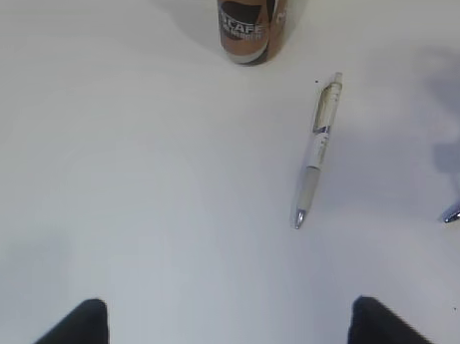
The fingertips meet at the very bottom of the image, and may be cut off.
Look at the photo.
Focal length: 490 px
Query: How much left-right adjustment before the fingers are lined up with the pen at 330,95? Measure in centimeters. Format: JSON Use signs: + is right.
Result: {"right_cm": 9.3}
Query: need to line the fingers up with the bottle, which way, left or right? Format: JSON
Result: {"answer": "right"}
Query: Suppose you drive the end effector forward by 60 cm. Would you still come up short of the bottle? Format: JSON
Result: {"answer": false}
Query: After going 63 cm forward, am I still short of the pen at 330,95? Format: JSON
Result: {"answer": false}
